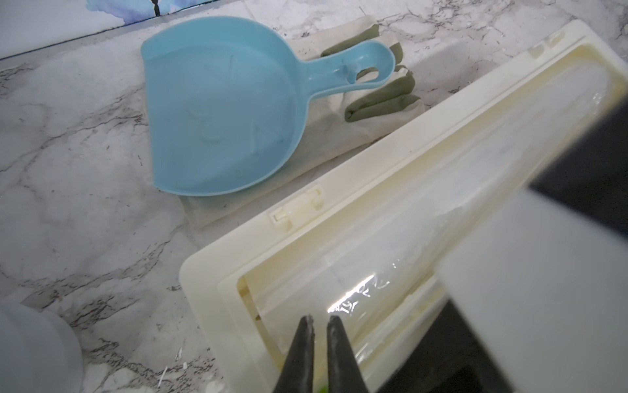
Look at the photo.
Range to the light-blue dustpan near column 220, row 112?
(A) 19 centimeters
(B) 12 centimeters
A
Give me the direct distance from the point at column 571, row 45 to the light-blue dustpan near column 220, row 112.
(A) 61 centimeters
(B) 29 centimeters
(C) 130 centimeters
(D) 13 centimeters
B
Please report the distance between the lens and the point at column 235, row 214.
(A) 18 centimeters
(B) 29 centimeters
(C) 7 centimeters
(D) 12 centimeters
A
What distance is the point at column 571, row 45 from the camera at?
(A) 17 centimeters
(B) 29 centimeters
A
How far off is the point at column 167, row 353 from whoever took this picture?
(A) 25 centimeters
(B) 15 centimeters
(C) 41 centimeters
B
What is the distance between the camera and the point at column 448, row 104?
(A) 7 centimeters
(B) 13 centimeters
B
